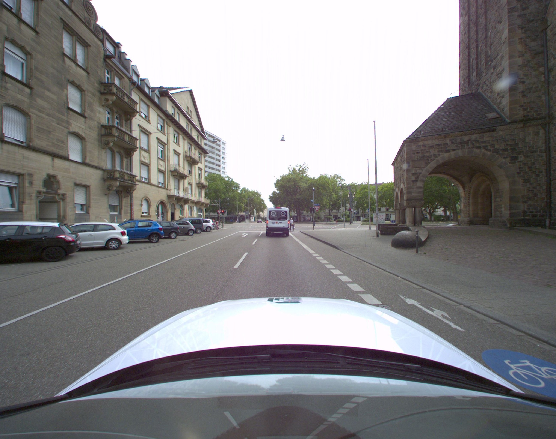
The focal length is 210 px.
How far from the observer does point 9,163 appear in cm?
1128

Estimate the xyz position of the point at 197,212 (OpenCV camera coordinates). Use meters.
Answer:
(-16.20, -1.10, 40.04)

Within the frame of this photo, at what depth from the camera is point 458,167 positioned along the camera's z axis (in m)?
16.6

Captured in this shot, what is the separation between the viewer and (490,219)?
566 inches

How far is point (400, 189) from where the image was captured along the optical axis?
17.5m

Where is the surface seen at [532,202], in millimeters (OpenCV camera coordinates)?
(14812, -935, 12287)

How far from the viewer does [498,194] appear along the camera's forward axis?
13683mm

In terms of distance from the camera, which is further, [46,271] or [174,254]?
[174,254]

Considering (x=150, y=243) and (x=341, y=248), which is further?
(x=150, y=243)

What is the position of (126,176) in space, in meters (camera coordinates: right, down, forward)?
(-14.14, -3.74, 18.88)

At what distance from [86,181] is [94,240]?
27.9 ft

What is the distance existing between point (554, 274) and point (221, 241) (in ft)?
49.0

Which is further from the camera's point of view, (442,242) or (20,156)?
(20,156)

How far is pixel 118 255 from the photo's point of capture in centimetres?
983

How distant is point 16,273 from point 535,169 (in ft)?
78.9

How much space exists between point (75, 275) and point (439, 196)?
77.2 meters

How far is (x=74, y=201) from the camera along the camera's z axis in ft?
49.9

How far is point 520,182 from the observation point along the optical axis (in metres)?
12.5

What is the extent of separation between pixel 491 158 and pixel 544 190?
3.12 metres

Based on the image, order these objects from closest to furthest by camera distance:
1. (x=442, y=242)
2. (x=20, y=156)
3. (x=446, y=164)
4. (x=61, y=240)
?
(x=61, y=240) < (x=442, y=242) < (x=20, y=156) < (x=446, y=164)

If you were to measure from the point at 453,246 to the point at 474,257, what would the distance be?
1.96 meters

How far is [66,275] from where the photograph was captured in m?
6.13

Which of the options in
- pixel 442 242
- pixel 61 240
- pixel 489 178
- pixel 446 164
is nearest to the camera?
pixel 61 240
